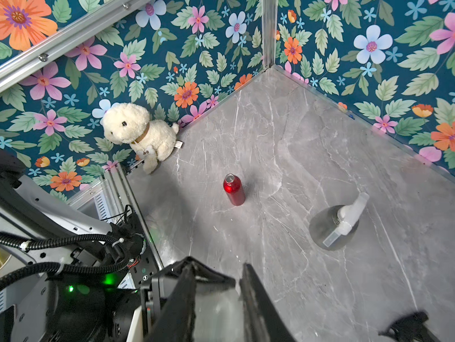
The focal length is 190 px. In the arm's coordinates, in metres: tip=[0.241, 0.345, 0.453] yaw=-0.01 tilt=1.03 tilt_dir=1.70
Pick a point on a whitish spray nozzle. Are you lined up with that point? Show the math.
Whitish spray nozzle: pixel (350, 211)
Spot straight below the gripper: (253, 291)
Error right in the image ≈ 0.177 m
Error up in the image ≈ 0.104 m
Image right, in the arm's axes = (cos(yaw), sin(yaw)) = (cos(-0.01), sin(-0.01)) = (1.000, -0.010)
Image up, in the arm's axes = (-sin(yaw), cos(yaw)) = (0.010, 1.000)
Move = error right * image right + error up * image up = 0.177 * (1.000, -0.010) + 0.104 * (0.010, 1.000) = (0.178, 0.102) m
New position = tip + move = (0.241, 0.345) + (0.178, 0.102) = (0.419, 0.447) m
Length of the move = sqrt(0.178^2 + 0.102^2) = 0.205 m
Lined up (within 0.02 m)? 0.205 >= 0.02, so no
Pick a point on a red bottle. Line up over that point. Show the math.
Red bottle: pixel (233, 187)
Spot straight below the gripper: (253, 291)
Error right in the image ≈ -0.023 m
Error up in the image ≈ 0.203 m
Image right, in the arm's axes = (cos(yaw), sin(yaw)) = (cos(-0.01), sin(-0.01)) = (1.000, -0.010)
Image up, in the arm's axes = (-sin(yaw), cos(yaw)) = (0.010, 1.000)
Move = error right * image right + error up * image up = -0.023 * (1.000, -0.010) + 0.203 * (0.010, 1.000) = (-0.021, 0.203) m
New position = tip + move = (0.241, 0.345) + (-0.021, 0.203) = (0.220, 0.548) m
Length of the move = sqrt((-0.021)^2 + 0.203^2) = 0.204 m
Lined up before moving (within 0.02 m)? 0.204 >= 0.02, so no
